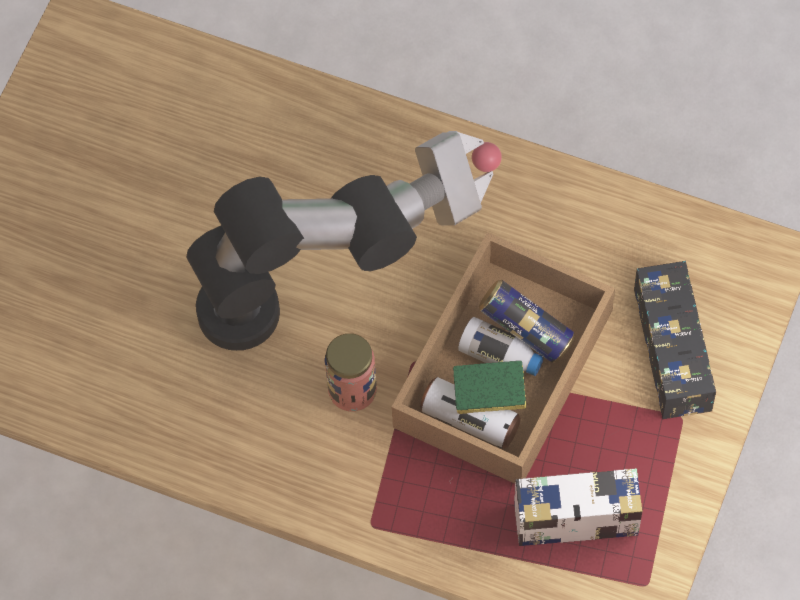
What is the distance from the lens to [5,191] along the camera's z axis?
3.952 m

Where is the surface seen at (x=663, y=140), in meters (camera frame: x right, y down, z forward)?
(0.467, -0.283, 4.771)

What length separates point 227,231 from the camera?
364.3cm

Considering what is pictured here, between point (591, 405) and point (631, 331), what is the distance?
0.129m

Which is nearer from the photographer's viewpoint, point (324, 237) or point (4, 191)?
point (324, 237)

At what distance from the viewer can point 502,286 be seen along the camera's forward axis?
3743 millimetres

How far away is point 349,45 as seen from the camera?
15.970 feet

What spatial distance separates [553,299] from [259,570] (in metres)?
0.871

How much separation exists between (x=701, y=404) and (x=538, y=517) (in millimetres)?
306

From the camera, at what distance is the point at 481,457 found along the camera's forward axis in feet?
12.185

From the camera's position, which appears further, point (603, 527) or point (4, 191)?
point (4, 191)

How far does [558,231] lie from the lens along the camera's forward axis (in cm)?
390.4

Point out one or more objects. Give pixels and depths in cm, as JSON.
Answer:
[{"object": "sponge", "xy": [489, 387], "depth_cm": 370.5}]

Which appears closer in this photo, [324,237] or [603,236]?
[324,237]

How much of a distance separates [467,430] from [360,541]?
0.214m

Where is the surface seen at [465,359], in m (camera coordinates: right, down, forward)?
(0.093, 0.084, 3.818)

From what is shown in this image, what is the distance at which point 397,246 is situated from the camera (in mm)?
3675

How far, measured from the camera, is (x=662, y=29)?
4.866 m
